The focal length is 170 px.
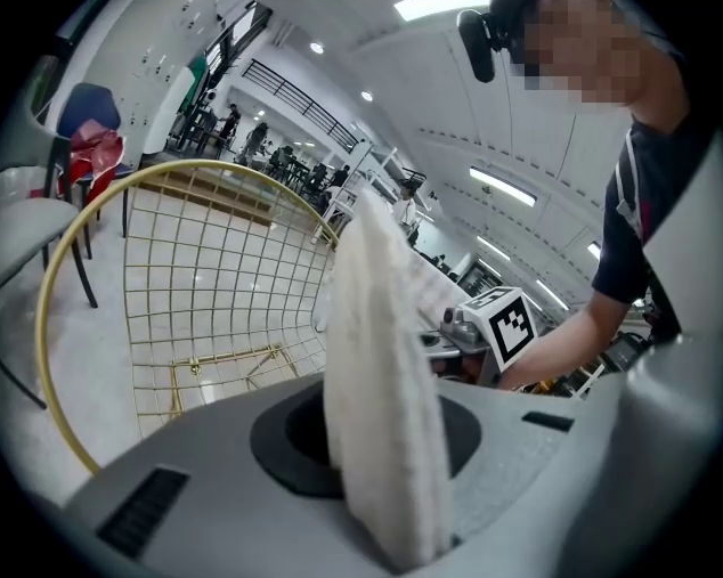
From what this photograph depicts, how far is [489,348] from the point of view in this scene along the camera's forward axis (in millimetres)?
141

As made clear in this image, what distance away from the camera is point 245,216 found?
5.826ft

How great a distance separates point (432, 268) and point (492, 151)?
2.90 metres

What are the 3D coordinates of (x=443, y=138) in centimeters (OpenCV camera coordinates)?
(146.9, -271.1, 233.2)

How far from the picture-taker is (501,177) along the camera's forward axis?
2.12 metres

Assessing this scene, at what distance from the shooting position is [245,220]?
5.852ft

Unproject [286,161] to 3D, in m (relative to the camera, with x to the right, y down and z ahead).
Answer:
(-1.697, -2.901, 3.199)

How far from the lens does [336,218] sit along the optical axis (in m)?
3.00

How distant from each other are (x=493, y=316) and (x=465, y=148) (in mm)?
3434

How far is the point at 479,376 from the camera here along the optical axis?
5.69 inches

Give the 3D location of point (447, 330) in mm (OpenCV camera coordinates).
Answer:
(107, 51, 199)

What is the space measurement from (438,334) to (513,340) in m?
0.09

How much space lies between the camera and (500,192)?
104.10 inches

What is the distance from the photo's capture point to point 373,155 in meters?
2.72

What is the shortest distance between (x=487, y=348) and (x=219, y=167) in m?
0.43

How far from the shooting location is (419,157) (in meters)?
3.31
